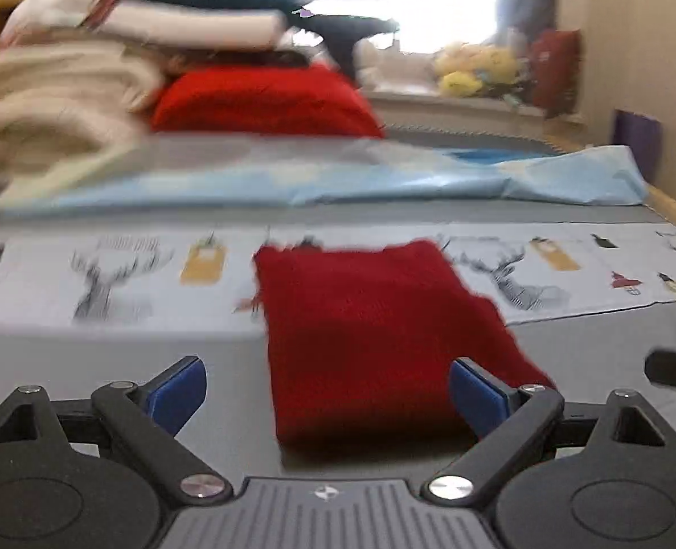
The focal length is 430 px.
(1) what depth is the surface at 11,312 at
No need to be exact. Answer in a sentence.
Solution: The surface at 11,312 sits about 50 cm away.
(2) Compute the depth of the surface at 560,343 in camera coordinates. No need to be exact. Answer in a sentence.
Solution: That's 51 cm.
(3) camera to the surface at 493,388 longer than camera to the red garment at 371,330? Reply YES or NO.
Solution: NO
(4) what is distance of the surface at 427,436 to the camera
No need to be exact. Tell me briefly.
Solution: Depth: 38 cm.
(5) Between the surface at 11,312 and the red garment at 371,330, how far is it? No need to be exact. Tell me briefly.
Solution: 53 cm
